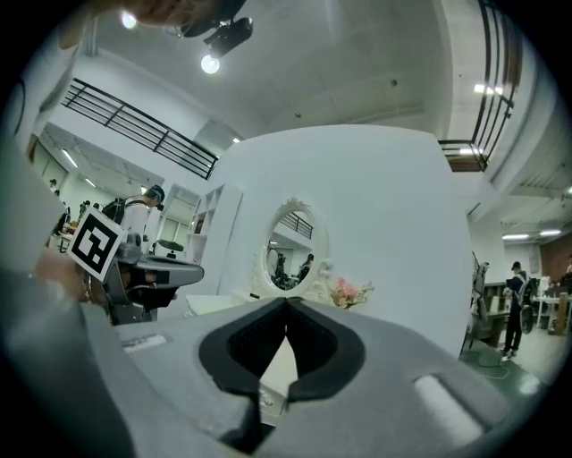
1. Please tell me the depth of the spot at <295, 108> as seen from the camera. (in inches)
In camera coordinates, the spot at <295, 108> has a depth of 146.9 inches.
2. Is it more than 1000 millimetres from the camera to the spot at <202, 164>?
Yes.
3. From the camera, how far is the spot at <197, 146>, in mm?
The spot at <197, 146> has a depth from the camera of 3115 millimetres.
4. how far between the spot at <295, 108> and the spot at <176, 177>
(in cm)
The straight-line distance between the spot at <295, 108> and the spot at <176, 177> is 426.7 centimetres.
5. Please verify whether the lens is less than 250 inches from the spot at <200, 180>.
Yes.
